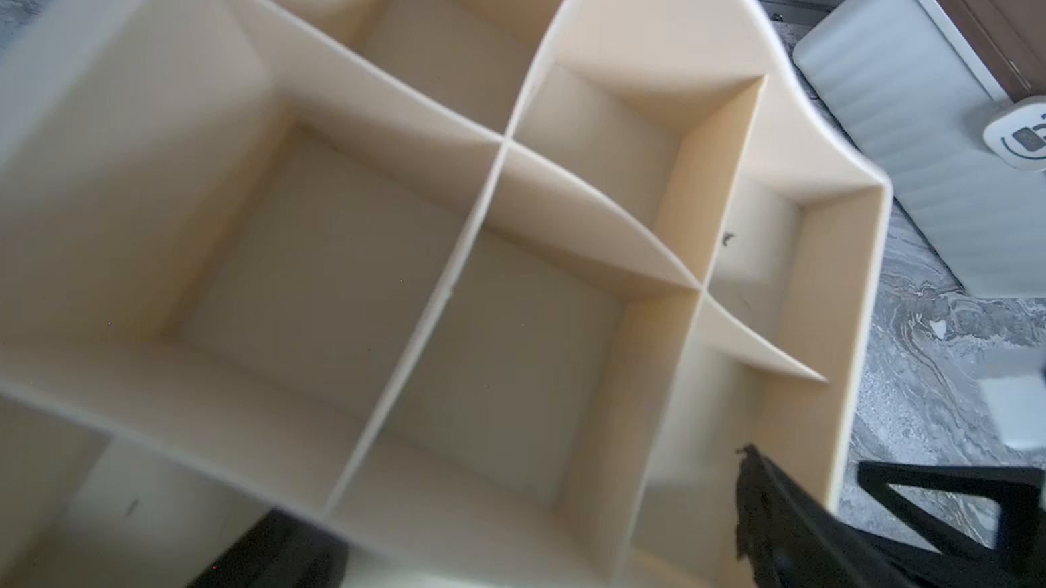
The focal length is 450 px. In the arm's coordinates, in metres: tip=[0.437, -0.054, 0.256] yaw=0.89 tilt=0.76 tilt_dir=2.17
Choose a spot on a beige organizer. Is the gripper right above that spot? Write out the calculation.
Beige organizer: pixel (848, 302)
Spot straight below the gripper: (459, 390)
Offset right in the image ~ 0.091 m
Offset up in the image ~ 0.038 m
Image right, in the arm's axes = (cos(yaw), sin(yaw)) = (cos(0.89), sin(0.89)) = (0.629, 0.777)
Image up, in the arm's axes = (-sin(yaw), cos(yaw)) = (-0.777, 0.629)
Move = offset right * image right + offset up * image up = 0.091 * (0.629, 0.777) + 0.038 * (-0.777, 0.629) = (0.028, 0.095) m
New position = tip + move = (0.437, -0.054) + (0.028, 0.095) = (0.465, 0.041) m
Length of the move = sqrt(0.028**2 + 0.095**2) = 0.099 m
Lined up (within 0.02 m)? 0.099 >= 0.02, so no
